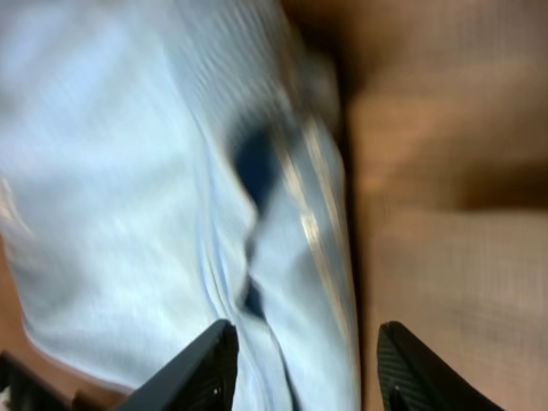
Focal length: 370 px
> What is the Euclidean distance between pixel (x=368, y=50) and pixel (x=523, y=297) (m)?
About 0.087 metres.
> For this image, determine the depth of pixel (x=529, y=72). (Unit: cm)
That's 8.2 centimetres.
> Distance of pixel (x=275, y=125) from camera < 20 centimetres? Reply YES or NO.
YES
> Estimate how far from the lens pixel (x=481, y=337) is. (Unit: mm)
Looks like 119 millimetres.
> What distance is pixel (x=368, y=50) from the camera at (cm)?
Estimated at 10.3 centimetres.
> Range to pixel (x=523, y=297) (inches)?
The depth is 4.1 inches.
